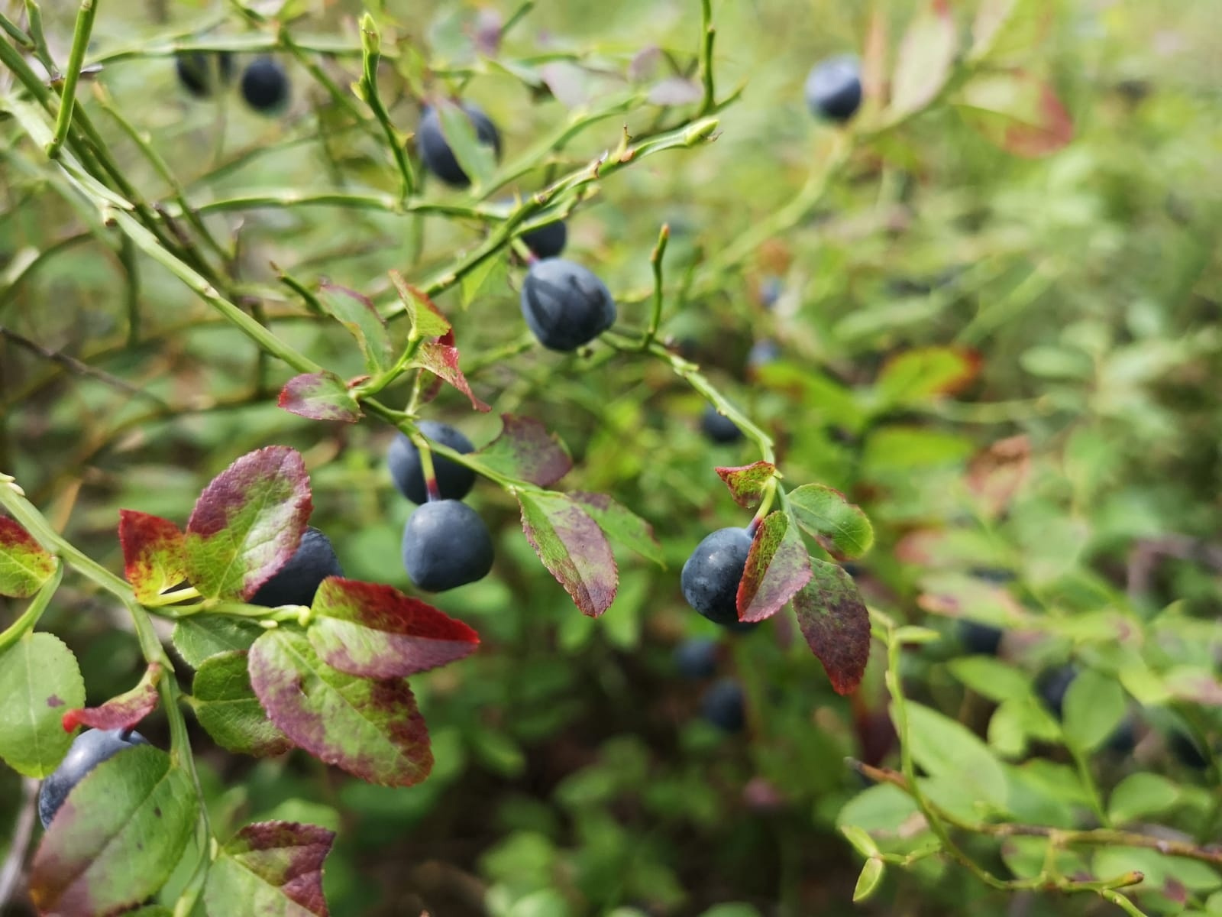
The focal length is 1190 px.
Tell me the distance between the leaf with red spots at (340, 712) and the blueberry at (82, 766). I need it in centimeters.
2
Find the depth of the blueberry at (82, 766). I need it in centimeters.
10
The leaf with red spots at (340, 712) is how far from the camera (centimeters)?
9
